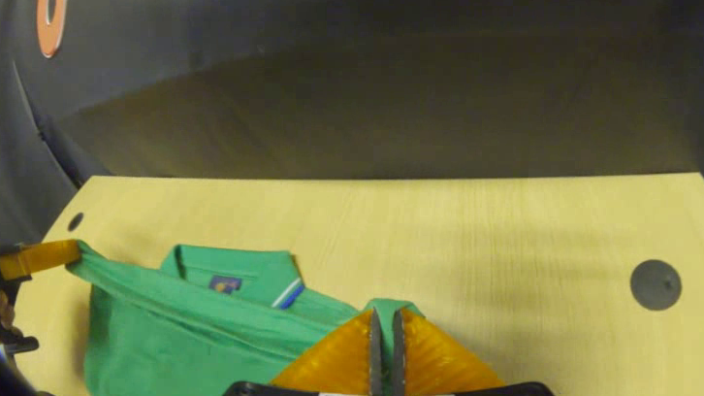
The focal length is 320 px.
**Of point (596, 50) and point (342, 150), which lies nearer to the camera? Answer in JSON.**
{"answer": "point (596, 50)"}

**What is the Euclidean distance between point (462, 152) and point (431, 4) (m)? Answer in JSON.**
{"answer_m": 0.145}

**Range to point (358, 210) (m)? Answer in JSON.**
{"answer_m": 0.291}

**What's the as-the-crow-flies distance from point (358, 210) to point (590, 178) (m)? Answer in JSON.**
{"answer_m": 0.234}

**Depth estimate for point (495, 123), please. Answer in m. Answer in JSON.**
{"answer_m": 0.210}

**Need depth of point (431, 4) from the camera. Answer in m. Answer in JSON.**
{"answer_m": 0.141}

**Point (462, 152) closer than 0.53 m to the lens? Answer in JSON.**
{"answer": true}

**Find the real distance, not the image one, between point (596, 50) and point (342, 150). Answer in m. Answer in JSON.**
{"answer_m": 0.229}

